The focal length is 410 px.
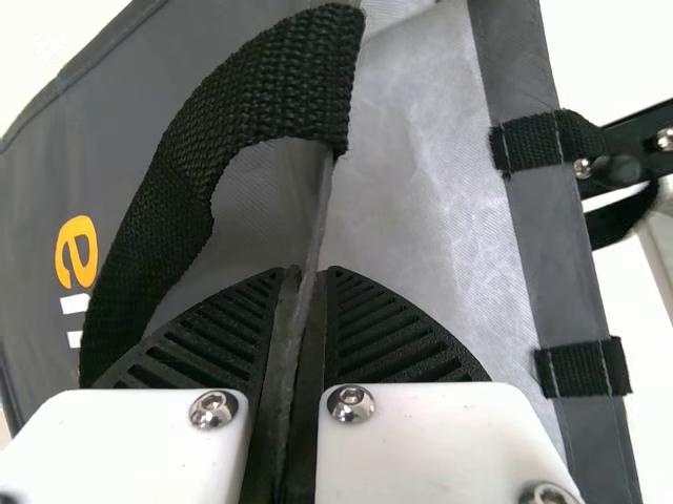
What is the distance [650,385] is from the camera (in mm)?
422

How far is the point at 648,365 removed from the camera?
0.417 meters

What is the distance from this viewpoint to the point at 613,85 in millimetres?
329

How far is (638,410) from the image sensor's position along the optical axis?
0.439 metres

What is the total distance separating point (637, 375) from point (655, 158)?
0.306m

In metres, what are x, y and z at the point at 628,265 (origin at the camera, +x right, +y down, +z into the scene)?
(0.281, 0.013, 0.396)

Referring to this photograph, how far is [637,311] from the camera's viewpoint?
1.328 feet

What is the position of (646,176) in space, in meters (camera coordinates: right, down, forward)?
(0.173, -0.042, 0.229)

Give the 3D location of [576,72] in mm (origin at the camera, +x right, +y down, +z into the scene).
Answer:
(199, -149, 340)

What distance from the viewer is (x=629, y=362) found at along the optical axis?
1.405 feet

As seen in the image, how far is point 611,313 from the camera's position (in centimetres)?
42.2

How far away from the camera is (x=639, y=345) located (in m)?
0.415

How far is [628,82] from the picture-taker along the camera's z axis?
1.069 feet
